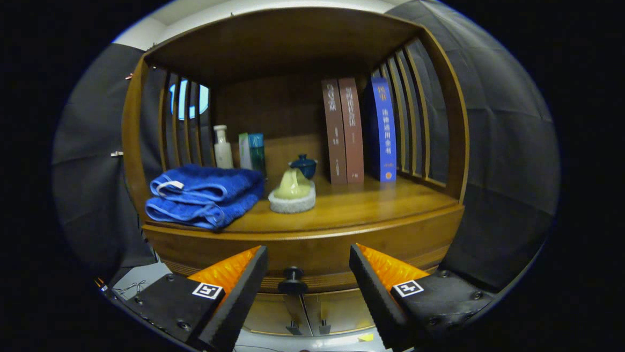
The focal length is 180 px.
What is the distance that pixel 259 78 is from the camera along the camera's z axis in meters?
0.47

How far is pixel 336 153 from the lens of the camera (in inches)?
14.66

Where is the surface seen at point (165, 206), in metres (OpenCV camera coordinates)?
(-0.224, 0.052, 0.194)

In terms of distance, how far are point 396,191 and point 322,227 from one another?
176 mm

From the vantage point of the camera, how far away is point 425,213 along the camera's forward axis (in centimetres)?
20.4

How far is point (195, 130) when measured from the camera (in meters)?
0.39

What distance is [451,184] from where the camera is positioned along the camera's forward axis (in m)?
0.23

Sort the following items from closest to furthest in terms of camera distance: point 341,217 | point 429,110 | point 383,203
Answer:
1. point 341,217
2. point 383,203
3. point 429,110

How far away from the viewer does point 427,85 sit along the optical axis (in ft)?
2.06

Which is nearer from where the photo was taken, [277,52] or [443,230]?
[443,230]

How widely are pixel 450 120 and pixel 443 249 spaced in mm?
243

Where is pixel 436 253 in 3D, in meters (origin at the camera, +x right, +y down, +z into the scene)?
(0.208, 0.145, 0.208)

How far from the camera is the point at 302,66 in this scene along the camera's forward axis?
41.8 cm

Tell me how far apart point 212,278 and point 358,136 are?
36.9 centimetres

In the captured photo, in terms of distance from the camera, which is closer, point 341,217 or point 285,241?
point 285,241

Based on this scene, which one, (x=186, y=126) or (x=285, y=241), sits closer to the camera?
(x=285, y=241)

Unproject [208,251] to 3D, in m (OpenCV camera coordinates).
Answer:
(-0.142, 0.118, 0.189)

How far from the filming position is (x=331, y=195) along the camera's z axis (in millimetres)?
312

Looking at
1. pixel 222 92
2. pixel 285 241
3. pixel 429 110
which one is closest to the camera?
pixel 285 241

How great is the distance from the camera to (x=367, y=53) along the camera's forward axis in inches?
12.85

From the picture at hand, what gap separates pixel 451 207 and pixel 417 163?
17.2 cm

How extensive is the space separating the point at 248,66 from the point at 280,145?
0.965 feet

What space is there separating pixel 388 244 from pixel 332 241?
0.08m
